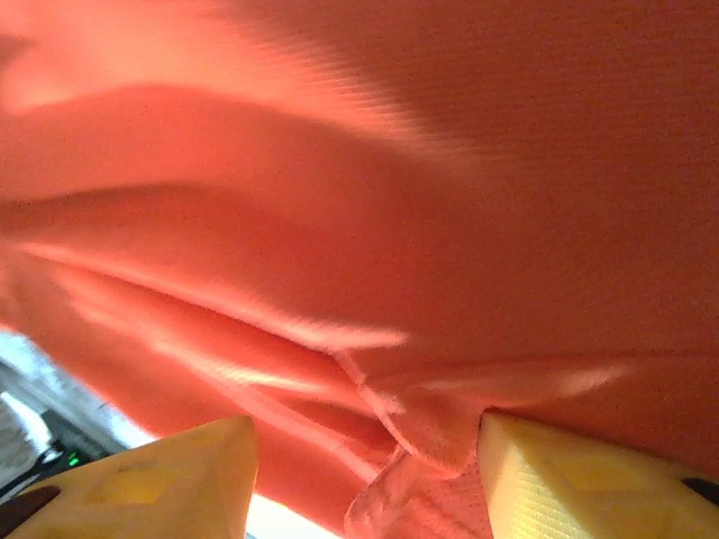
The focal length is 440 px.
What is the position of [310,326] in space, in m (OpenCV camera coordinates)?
(-0.012, 0.014, 0.105)

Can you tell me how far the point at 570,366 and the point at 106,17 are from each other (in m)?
0.12

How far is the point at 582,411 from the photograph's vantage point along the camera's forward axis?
0.262ft

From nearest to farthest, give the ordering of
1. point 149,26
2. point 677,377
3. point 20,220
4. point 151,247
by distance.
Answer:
point 677,377 → point 149,26 → point 151,247 → point 20,220

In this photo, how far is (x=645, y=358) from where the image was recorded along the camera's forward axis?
7.2 centimetres

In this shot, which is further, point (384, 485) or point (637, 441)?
point (384, 485)

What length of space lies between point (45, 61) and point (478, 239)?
0.13 m

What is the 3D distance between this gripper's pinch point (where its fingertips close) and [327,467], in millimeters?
49

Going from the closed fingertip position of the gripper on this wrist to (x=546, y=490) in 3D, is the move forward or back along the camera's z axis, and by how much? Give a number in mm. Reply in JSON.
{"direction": "back", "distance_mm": 31}

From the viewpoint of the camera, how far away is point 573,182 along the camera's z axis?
0.221 feet

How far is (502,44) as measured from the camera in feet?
0.21

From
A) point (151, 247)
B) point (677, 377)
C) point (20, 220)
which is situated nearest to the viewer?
point (677, 377)

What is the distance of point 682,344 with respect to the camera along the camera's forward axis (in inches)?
2.70

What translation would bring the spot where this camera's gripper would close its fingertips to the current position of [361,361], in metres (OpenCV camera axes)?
(-0.002, -0.015, 0.007)

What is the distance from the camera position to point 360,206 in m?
0.09

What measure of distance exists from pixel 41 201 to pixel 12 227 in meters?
0.03

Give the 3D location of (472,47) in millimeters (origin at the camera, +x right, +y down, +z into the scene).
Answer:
(16, -33, 65)

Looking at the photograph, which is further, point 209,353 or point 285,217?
point 209,353

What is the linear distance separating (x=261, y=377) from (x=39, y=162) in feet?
0.37

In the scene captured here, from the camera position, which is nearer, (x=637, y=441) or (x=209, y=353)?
(x=637, y=441)

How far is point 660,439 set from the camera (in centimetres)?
7.5

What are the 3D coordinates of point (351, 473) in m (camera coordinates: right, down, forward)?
(-0.003, 0.060, 0.129)

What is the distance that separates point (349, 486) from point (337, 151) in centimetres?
10.0

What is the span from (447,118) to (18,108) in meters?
0.15

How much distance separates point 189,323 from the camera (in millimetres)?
143

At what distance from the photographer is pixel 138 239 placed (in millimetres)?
133

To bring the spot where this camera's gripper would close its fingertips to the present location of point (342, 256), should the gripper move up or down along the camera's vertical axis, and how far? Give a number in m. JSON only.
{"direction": "up", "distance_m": 0.038}
